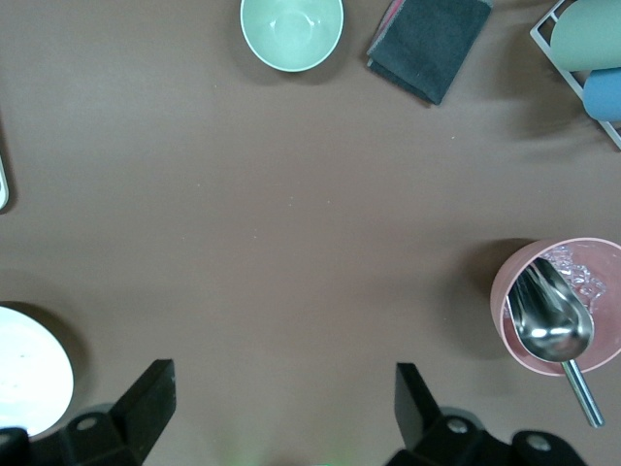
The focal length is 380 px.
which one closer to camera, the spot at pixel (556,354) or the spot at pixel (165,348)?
spot at pixel (556,354)
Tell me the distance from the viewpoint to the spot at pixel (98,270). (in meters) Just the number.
0.549
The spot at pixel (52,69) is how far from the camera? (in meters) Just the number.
0.485
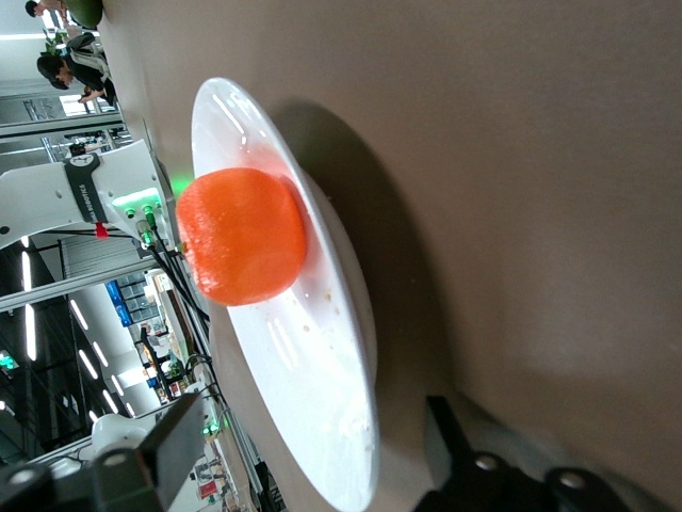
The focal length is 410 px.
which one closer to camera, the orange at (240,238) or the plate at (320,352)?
orange
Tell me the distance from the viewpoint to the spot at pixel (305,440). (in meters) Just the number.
0.241
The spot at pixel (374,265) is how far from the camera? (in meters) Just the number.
0.164
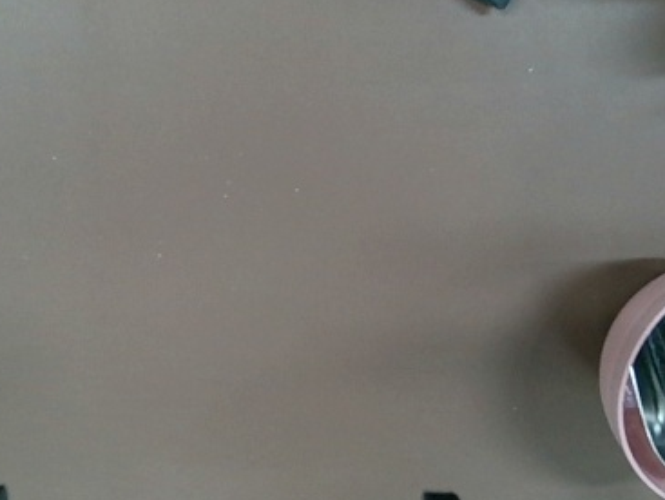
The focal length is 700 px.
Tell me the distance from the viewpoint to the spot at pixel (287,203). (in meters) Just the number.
0.535
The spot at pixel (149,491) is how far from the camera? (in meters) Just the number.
0.579
